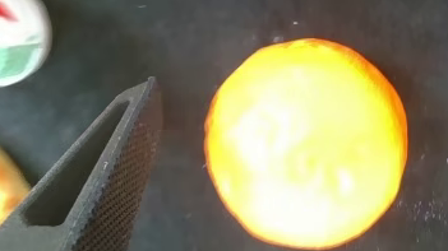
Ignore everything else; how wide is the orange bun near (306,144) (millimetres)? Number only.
65
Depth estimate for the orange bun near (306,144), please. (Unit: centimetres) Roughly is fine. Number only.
12
